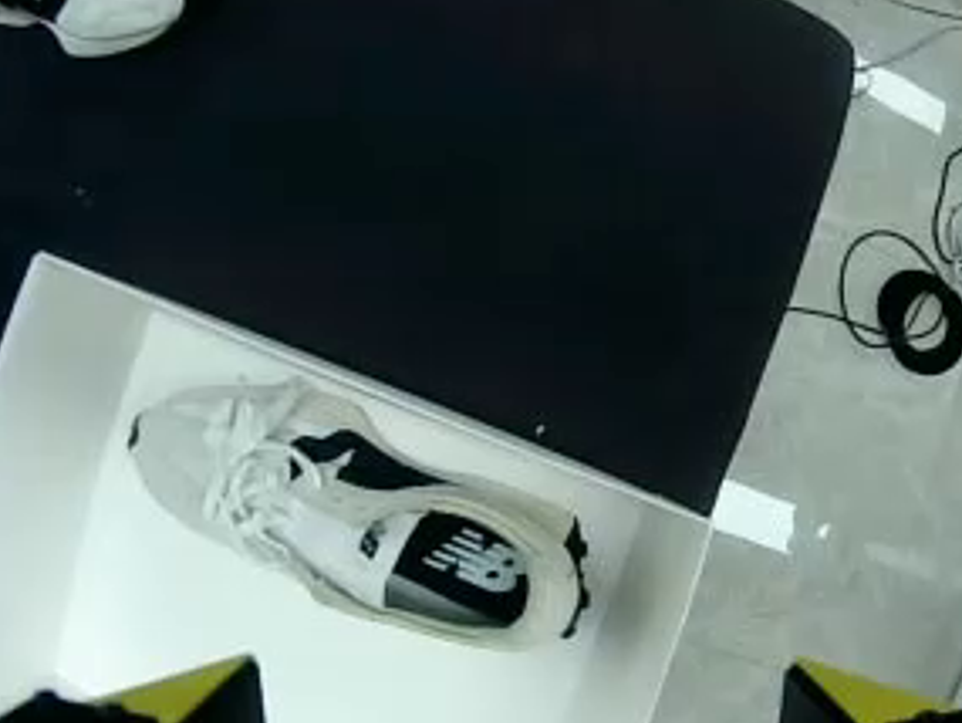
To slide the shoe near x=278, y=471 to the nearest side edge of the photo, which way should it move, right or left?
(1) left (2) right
1
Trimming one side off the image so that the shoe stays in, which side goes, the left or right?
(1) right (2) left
1
